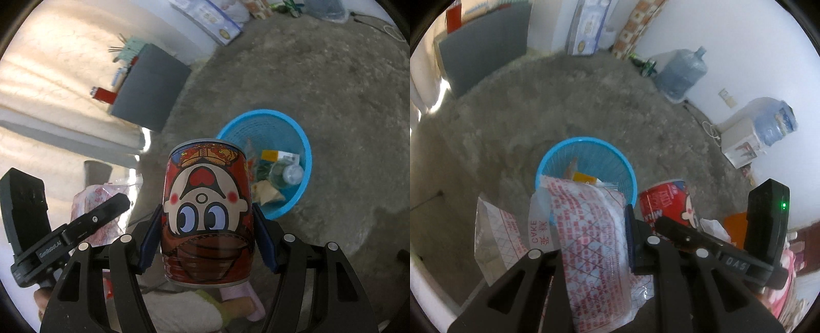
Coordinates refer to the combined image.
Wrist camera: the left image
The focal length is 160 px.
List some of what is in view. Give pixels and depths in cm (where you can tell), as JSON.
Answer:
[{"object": "clear bottle", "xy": [287, 175]}, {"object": "red cartoon milk can", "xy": [206, 213], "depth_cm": 9.0}, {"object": "yellow-white box", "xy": [270, 155]}]

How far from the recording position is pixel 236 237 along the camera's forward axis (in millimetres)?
86

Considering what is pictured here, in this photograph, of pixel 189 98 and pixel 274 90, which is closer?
pixel 274 90

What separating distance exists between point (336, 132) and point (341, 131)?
0.022 metres

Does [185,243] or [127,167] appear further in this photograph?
[127,167]

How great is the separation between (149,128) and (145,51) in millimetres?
526

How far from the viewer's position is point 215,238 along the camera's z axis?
83 millimetres

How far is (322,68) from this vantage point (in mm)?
413

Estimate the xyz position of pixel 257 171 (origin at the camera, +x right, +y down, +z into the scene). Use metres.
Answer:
(0.118, 0.016, 0.375)

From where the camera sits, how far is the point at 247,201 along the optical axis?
0.336 ft

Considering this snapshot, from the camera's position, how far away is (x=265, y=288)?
1.260ft

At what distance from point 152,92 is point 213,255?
1019mm

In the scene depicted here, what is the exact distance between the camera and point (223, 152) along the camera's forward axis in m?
0.112

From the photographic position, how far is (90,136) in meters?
0.837

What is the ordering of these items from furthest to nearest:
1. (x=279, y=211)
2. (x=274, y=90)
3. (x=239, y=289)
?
(x=274, y=90) > (x=239, y=289) > (x=279, y=211)

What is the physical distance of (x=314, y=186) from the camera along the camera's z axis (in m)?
0.386

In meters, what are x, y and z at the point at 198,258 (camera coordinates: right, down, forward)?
(-0.007, 0.053, 0.078)

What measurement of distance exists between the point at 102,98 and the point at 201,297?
3.581 feet
